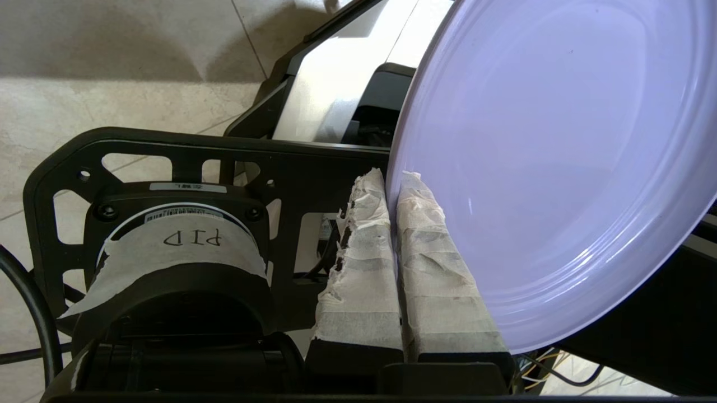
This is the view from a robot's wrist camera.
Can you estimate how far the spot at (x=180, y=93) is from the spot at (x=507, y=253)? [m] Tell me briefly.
Somewhere around 0.585 meters.
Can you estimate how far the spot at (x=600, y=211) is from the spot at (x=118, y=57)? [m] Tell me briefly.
Somewhere around 0.639 meters.
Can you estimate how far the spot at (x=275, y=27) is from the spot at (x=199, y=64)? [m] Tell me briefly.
Somewhere around 0.140 meters.
